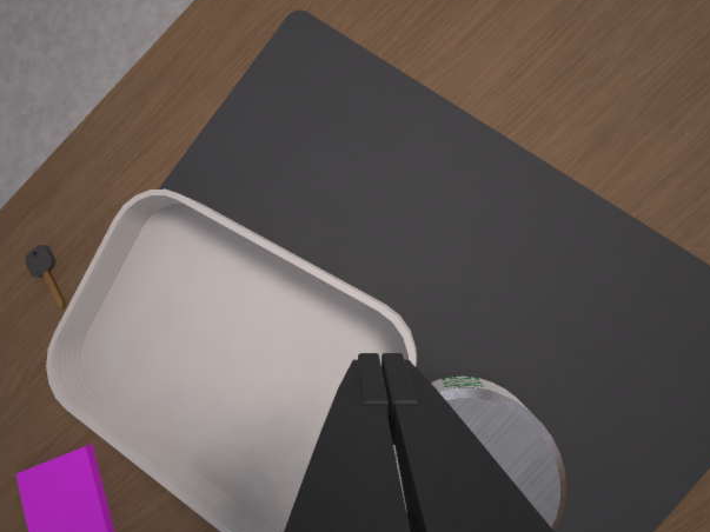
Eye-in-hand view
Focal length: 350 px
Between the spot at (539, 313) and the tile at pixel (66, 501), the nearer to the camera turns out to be the spot at (539, 313).
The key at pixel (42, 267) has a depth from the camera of 0.268 m.
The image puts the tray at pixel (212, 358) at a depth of 0.237 m.
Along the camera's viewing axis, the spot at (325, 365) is 0.223 m out.
